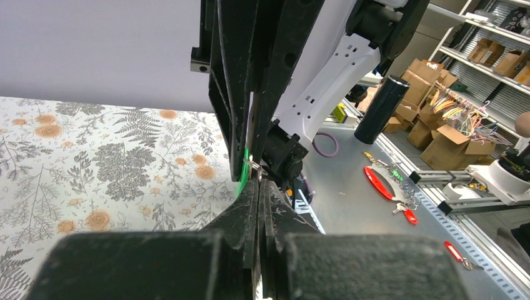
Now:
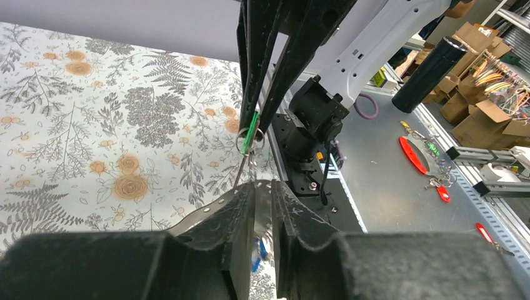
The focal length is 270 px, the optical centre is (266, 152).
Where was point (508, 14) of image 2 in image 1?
[448, 50]
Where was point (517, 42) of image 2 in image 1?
[461, 73]
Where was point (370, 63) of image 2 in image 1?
[322, 106]
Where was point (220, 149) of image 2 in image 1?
[191, 196]
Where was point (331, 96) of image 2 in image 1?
[290, 136]
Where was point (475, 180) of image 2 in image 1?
[439, 201]
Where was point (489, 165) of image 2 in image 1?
[449, 185]
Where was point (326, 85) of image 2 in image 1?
[284, 127]
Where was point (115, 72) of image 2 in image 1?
[85, 132]
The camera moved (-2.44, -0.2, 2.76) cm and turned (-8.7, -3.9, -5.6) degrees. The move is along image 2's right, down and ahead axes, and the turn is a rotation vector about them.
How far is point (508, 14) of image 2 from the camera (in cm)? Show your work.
In image 1: (448, 50)
Lens distortion: small
With the camera's turn undone = (448, 50) rotated by (8.7, 3.9, 5.6) degrees = (503, 15)
Disparity in x = 503 - 508 = -5 px, too small to triangulate
Estimated depth ≈ 320.8 cm
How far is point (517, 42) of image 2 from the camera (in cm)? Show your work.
In image 1: (461, 73)
Lens distortion: small
With the camera's turn undone = (461, 73) rotated by (8.7, 3.9, 5.6) degrees = (512, 43)
Disparity in x = 512 - 517 = -5 px, too small to triangulate
Estimated depth ≈ 313.9 cm
